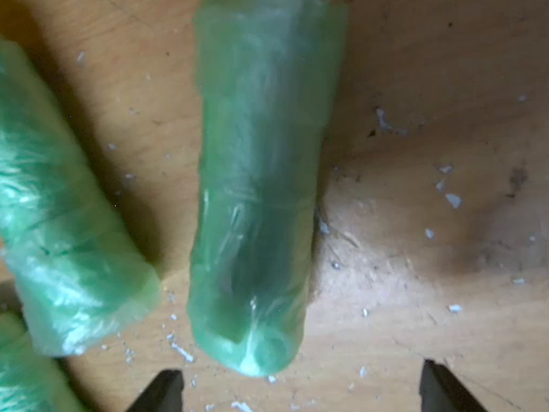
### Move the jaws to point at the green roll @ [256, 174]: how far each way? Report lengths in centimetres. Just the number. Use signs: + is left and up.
(+1.0, +4.8)

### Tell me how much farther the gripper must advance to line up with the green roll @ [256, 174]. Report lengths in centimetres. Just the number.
2.0

